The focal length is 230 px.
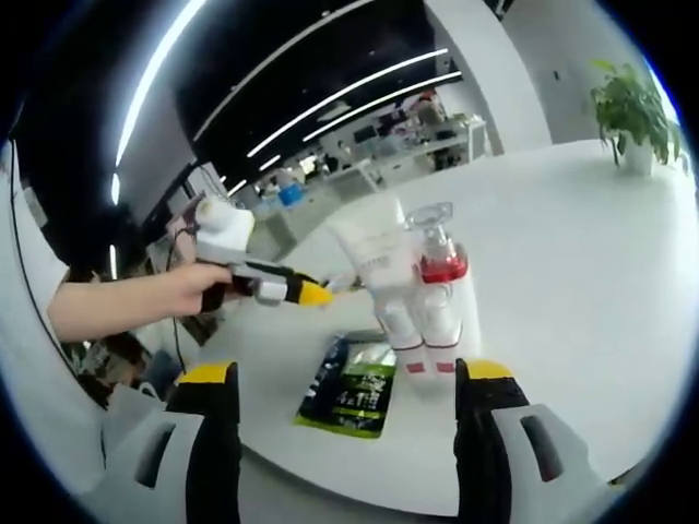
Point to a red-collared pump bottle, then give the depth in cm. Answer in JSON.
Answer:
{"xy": [442, 289], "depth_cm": 15.0}

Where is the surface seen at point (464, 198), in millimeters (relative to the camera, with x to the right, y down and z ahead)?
(343, -187, 591)

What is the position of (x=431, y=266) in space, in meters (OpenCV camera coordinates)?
(0.065, 0.003, 0.167)

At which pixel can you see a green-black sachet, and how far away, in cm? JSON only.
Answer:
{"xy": [354, 386], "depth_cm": 24.8}

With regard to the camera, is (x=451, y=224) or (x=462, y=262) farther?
(x=451, y=224)

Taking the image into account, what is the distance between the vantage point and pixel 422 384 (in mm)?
194

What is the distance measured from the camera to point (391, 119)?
3810 millimetres

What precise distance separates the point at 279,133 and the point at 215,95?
6.207 ft

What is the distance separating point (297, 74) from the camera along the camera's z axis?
9.215 ft

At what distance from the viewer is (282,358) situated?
36.2cm

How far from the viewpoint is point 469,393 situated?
0.07 meters

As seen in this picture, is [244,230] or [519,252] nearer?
[244,230]

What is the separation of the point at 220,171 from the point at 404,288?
5.21 meters

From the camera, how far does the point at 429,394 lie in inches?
7.75

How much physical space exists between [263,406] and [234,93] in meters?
3.62

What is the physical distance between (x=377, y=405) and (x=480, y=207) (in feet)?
1.65

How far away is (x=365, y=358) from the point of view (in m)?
0.28

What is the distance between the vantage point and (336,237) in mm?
189

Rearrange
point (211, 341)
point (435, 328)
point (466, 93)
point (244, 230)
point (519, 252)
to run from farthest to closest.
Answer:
point (466, 93), point (211, 341), point (519, 252), point (244, 230), point (435, 328)
